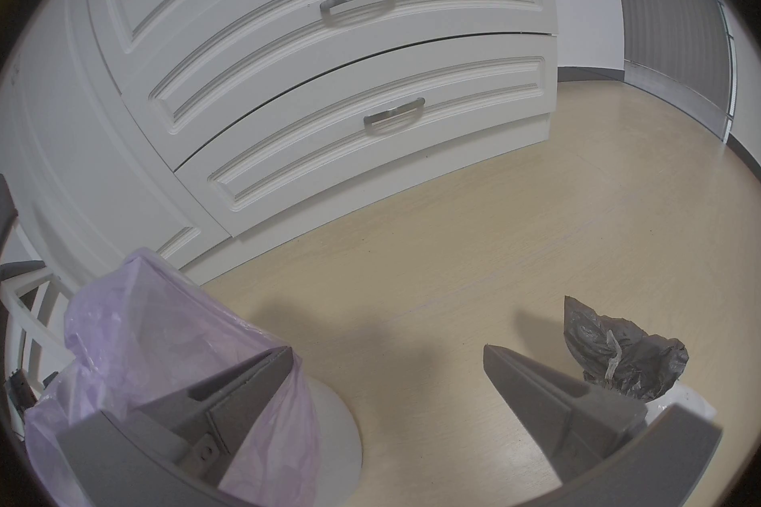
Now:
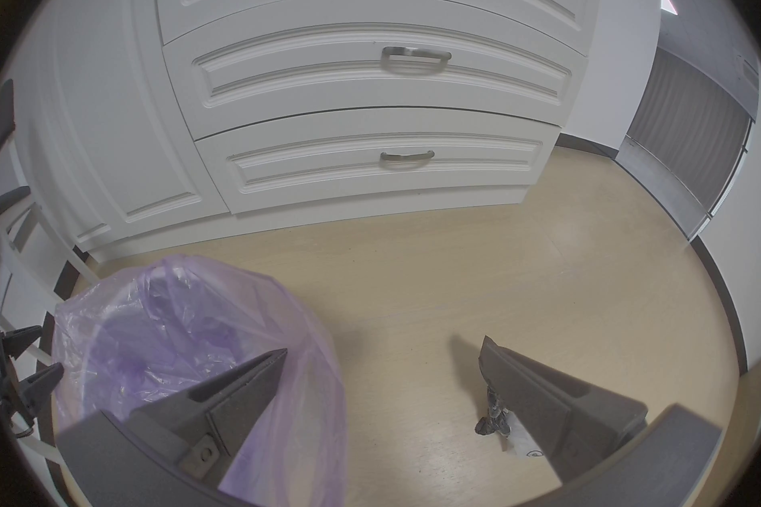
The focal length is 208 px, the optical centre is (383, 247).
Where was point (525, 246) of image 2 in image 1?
[571, 179]
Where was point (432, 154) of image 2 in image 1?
[422, 101]
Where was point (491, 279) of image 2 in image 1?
[545, 226]
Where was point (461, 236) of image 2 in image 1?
[492, 189]
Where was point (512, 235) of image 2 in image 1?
[551, 172]
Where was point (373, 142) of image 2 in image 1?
[350, 108]
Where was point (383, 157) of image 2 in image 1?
[367, 121]
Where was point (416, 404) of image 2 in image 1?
[484, 419]
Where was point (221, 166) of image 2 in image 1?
[205, 189]
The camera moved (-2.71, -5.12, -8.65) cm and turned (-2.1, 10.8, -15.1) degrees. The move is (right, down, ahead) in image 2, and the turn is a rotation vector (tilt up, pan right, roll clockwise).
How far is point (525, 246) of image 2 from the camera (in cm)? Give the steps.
In image 1: (571, 179)
Lens distortion: too large to triangulate
Depth ≈ 47.0 cm
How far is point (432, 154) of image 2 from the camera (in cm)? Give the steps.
In image 1: (422, 101)
Lens distortion: too large to triangulate
Depth ≈ 39.0 cm
